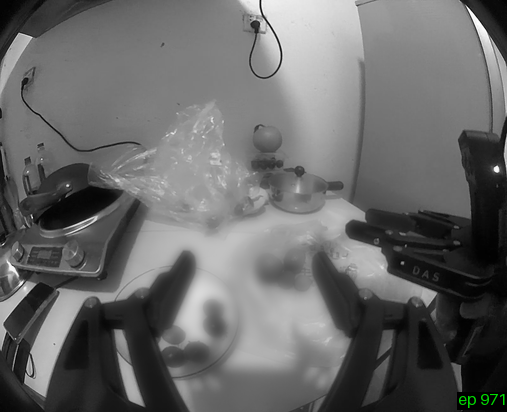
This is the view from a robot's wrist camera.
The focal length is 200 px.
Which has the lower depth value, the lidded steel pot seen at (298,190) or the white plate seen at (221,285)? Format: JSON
{"value": "white plate"}
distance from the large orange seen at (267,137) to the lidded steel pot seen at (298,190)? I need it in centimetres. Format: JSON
{"value_cm": 21.0}
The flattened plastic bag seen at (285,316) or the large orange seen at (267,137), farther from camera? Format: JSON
{"value": "large orange"}
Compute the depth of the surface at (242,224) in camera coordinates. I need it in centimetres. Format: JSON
{"value_cm": 44.4}
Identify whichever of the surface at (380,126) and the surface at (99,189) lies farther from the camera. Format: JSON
{"value": "surface at (380,126)"}
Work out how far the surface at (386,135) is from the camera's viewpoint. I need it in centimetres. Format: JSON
{"value_cm": 49.9}
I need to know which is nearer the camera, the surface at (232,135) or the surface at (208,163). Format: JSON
{"value": "surface at (208,163)"}
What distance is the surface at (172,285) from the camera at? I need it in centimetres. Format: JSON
{"value_cm": 8.2}
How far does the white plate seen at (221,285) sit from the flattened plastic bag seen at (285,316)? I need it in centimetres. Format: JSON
{"value_cm": 9.7}
